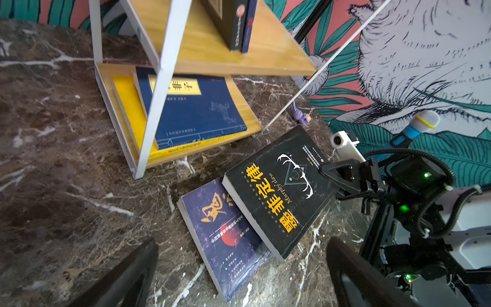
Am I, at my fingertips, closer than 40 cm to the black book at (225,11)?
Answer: Yes
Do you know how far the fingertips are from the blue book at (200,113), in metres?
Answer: 0.263
